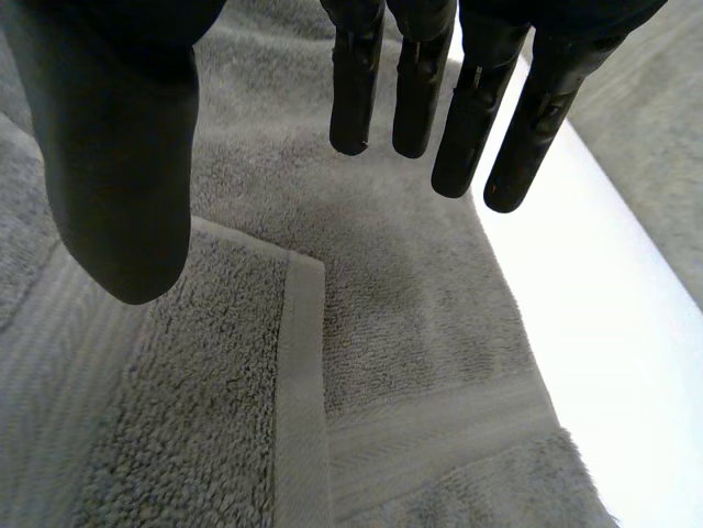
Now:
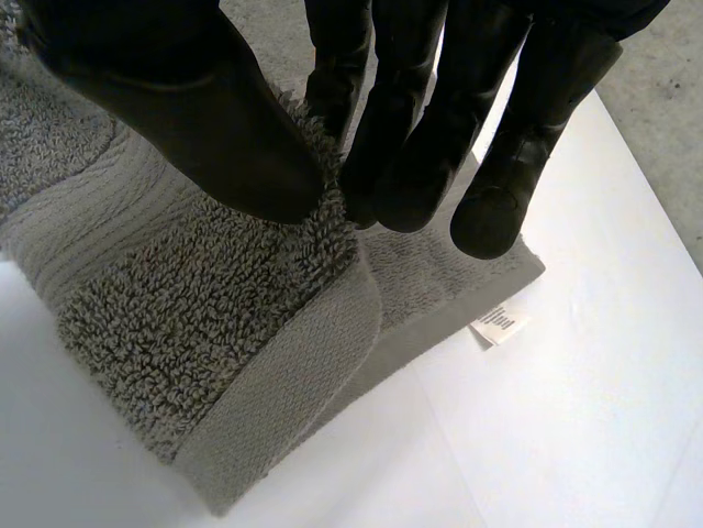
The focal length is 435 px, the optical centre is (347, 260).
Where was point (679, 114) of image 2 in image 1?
out of view
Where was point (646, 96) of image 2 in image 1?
[691, 221]
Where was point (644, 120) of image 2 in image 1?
[691, 246]
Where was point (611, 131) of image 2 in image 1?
[654, 259]
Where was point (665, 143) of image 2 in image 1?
out of view
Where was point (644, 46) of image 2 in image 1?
[683, 170]
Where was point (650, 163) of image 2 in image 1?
out of view
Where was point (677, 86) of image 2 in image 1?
out of view
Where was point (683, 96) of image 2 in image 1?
out of view
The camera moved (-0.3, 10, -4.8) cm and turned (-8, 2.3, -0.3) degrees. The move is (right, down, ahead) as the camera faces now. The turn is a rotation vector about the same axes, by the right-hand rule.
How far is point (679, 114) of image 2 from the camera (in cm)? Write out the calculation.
Match in image 1: out of view, so can't triangulate
Depth by eye ≈ 54.9 cm
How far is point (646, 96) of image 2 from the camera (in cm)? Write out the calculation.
Match in image 1: (691, 221)
Lens distortion: small
With the camera's turn undone = (691, 221) rotated by (8, -2.3, 0.3) degrees = (671, 163)
Parallax in y = 163 - 96 = 67 px
Pixels from centre = 163 - 260 = -97 px
Depth = (focal length · move down - pixels from centre · move ahead) / parallax = (435 · 10 - (-97) · (-4.8)) / 67 = (4350 - 465.6) / 67 = 3884.4 / 67 = 58.0 cm
